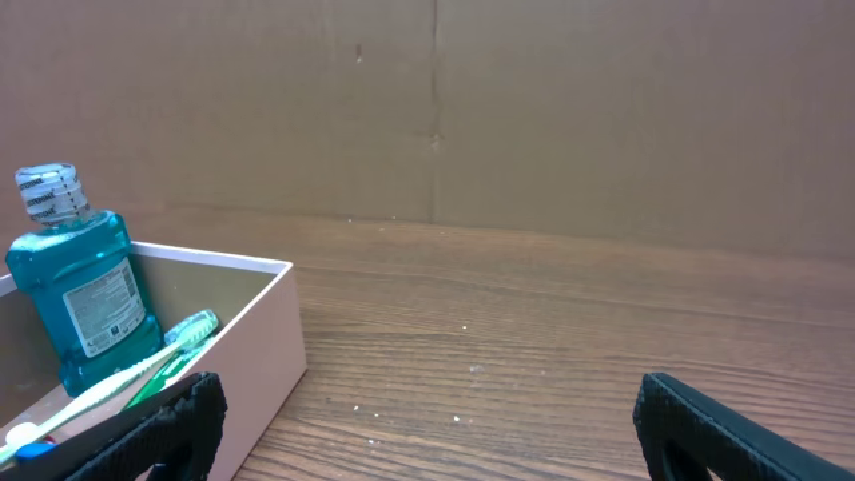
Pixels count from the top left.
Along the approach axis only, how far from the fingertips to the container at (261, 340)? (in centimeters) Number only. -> 16.1
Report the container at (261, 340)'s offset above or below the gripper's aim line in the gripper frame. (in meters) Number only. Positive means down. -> 0.109
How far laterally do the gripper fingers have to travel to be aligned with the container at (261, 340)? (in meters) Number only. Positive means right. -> -0.109
